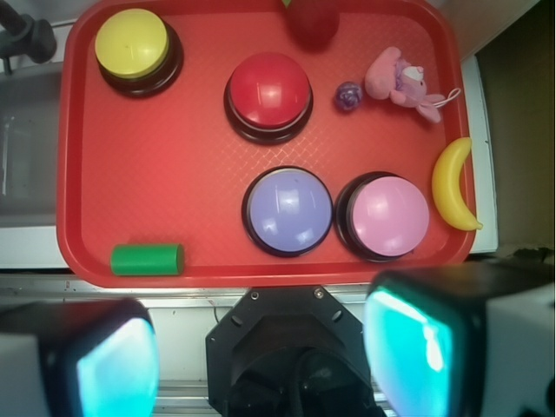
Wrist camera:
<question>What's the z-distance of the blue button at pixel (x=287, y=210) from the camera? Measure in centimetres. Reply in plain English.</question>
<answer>The blue button at pixel (x=287, y=210) is at a depth of 24.7 centimetres.</answer>
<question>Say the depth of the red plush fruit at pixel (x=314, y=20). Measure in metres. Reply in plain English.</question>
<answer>The range from the camera to the red plush fruit at pixel (x=314, y=20) is 0.258 metres.</answer>
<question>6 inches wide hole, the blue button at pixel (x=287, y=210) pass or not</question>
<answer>Yes</answer>
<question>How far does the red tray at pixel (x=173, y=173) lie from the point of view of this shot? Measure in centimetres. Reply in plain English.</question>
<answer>In camera coordinates, the red tray at pixel (x=173, y=173) has a depth of 28.6 centimetres.</answer>
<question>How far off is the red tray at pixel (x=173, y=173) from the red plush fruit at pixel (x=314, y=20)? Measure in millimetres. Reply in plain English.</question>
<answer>As the crow flies, the red plush fruit at pixel (x=314, y=20) to the red tray at pixel (x=173, y=173) is 198 millimetres.</answer>
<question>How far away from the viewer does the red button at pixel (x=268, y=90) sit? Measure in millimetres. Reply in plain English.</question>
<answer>In this image, the depth of the red button at pixel (x=268, y=90) is roughly 251 millimetres.</answer>
